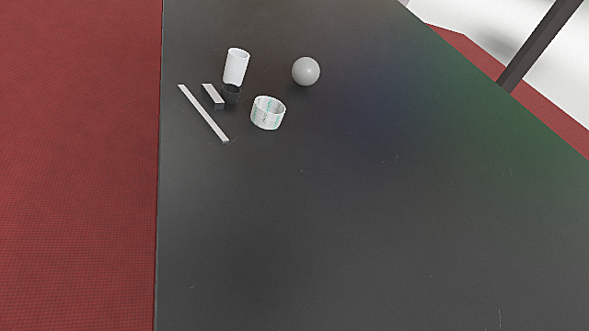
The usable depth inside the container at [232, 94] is 1.7cm.
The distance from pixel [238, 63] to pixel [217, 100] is 9.2cm.
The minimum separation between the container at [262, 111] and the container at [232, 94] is 3.2cm.
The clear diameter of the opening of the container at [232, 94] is 2.8cm.
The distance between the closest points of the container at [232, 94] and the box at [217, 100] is 0.8cm.
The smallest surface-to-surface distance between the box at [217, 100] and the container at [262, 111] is 4.5cm.
